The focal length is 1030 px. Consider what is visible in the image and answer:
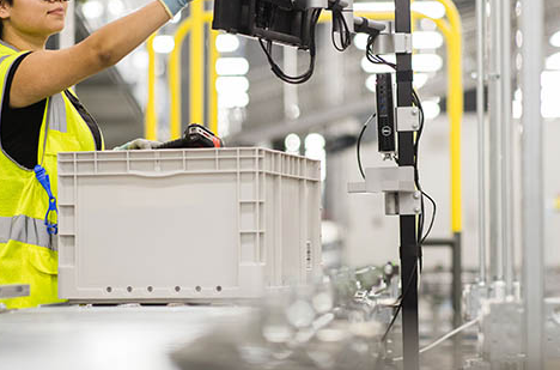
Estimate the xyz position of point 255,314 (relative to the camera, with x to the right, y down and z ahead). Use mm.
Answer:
(-31, 165, 1322)

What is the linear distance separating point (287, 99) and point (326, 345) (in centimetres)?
1168

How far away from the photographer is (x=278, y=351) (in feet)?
4.27

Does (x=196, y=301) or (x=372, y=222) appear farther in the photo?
(x=372, y=222)

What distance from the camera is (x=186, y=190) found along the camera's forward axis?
246 centimetres

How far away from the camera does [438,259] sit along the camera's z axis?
10.0 m

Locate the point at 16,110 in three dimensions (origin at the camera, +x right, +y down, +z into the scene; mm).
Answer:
(-688, -193, 2678)

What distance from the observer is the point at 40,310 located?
91.3 inches

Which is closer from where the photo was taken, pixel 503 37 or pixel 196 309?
pixel 196 309

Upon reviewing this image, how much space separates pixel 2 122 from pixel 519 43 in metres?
1.42

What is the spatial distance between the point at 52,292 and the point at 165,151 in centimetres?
56

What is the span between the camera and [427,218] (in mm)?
10218

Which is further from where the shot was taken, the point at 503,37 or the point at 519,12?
the point at 503,37

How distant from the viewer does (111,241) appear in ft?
8.16

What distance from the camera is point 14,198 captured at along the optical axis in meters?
2.69

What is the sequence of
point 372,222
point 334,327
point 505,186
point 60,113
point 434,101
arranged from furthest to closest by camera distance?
point 434,101, point 372,222, point 505,186, point 60,113, point 334,327

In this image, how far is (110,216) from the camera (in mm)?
2491

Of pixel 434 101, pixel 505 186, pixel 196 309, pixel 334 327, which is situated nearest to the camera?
pixel 334 327

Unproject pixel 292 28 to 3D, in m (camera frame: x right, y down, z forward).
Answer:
(0.03, -0.43, 2.81)

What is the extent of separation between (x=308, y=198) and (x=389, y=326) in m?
0.43

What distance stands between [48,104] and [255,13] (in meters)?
0.60

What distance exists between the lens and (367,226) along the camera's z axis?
33.4 ft

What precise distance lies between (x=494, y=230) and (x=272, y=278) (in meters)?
2.10
